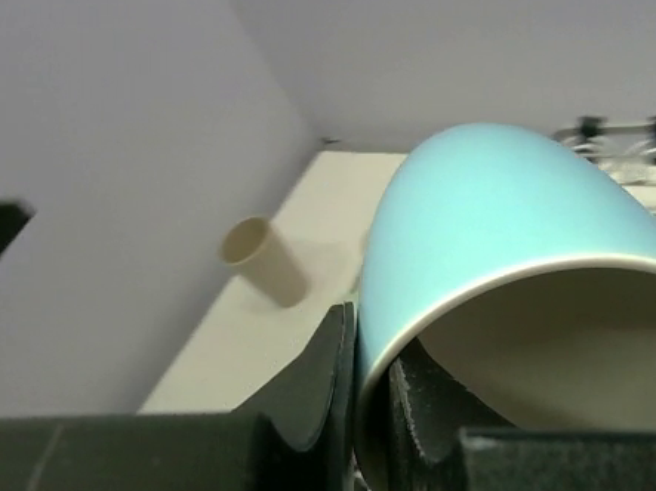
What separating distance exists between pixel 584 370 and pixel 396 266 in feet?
0.248

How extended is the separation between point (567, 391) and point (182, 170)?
846 millimetres

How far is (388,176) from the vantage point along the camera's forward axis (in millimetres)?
948

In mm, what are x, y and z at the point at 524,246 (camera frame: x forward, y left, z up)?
(97, -34, 0)

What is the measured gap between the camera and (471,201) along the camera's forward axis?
118 mm

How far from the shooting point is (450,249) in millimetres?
107

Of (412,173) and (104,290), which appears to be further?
(104,290)

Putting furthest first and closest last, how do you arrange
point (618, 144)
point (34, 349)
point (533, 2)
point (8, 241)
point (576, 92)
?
point (34, 349) > point (576, 92) > point (533, 2) > point (618, 144) > point (8, 241)

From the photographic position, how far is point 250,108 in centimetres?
101.5

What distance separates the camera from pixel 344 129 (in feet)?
3.528

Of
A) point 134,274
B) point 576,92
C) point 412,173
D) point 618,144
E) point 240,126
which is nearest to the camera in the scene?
point 412,173

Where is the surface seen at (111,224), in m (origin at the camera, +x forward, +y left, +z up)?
(0.866, 0.311, 0.032)

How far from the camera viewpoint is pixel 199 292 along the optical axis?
0.992 m

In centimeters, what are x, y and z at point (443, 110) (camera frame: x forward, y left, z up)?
(89.2, -18.1, 21.2)

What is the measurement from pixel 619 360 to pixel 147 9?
0.868 metres

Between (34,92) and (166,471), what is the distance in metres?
0.845

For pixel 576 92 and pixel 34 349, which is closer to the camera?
pixel 576 92

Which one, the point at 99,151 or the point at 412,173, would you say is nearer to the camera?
the point at 412,173

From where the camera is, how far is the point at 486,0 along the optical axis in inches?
27.36

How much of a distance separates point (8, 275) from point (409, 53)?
2.033 feet

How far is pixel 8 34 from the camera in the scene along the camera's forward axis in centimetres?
73.3

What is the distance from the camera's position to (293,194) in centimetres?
104.8

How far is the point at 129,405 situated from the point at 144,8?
599 millimetres
